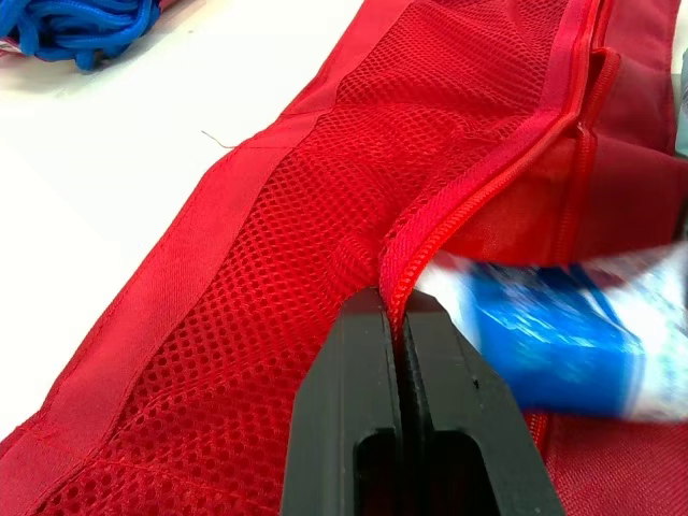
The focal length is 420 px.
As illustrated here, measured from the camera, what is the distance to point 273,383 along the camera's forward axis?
9.9cm

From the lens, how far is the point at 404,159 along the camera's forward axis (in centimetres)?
14.2

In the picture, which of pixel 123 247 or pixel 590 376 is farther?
pixel 123 247

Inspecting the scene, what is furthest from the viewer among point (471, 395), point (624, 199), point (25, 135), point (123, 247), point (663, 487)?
point (25, 135)

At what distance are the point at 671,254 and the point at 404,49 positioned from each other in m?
0.128

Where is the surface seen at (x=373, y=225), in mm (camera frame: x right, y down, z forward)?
(8, -10, 126)

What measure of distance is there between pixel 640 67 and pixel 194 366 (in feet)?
0.624

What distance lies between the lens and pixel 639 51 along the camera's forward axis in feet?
0.562

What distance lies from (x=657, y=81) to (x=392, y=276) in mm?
153

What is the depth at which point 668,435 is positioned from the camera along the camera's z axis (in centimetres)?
9.7

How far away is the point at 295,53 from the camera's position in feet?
0.825

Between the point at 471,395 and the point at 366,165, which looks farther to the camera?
the point at 366,165

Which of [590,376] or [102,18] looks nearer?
[590,376]

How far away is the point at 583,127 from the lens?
13.7cm

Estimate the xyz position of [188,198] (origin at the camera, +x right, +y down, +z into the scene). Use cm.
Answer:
(-6.4, -2.5, 17.1)

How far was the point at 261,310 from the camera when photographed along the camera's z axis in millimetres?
112

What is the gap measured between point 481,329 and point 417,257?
0.078ft

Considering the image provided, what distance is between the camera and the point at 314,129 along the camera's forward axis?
16.1 cm

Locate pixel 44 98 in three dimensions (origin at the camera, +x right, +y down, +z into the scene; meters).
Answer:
(-0.202, -0.109, 0.279)

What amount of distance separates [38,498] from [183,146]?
162 millimetres

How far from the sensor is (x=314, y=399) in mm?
62

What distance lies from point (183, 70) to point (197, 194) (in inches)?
5.71

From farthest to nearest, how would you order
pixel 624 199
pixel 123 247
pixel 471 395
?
pixel 123 247 > pixel 624 199 > pixel 471 395
